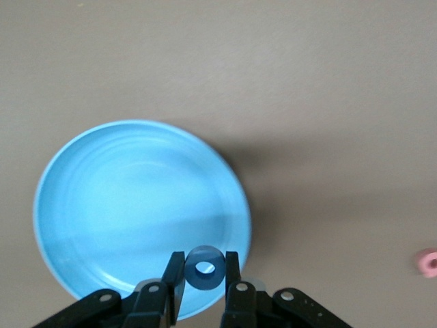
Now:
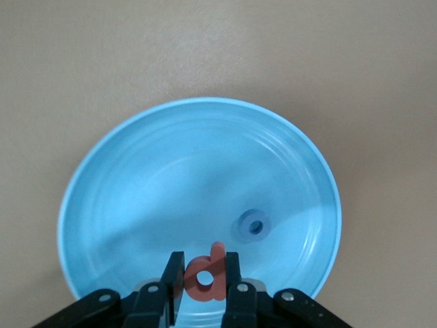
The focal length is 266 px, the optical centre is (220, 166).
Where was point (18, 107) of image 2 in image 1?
[49, 87]
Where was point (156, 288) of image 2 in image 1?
on the gripper
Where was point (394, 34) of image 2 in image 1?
[344, 126]
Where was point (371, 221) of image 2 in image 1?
[284, 269]
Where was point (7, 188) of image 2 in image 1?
[22, 138]
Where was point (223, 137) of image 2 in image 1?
[179, 158]
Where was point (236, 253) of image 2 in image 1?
on the gripper
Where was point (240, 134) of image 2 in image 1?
[192, 160]
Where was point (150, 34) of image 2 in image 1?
[153, 67]
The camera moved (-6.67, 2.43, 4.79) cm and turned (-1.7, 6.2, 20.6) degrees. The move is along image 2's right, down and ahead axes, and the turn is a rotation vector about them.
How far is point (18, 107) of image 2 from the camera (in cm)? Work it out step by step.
In image 1: (49, 87)
Lens distortion: small
Without the rotation = (49, 87) rotated by (1.7, -6.2, -20.6) degrees = (-16, 148)
Parallax in y = 148 − 107 = 41 px
Pixels from centre = 148 − 166 = -18 px
Depth = (focal length × move down − pixels from centre × move ahead) ÷ parallax = (266 × 2.43 − (-18) × 4.79) ÷ 41 = (646.38 − (-86.22)) ÷ 41 = 732.6 ÷ 41 = 17.9 cm
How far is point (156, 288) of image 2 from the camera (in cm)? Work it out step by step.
In image 1: it moves with the camera, so can't triangulate
Depth ≈ 11.6 cm
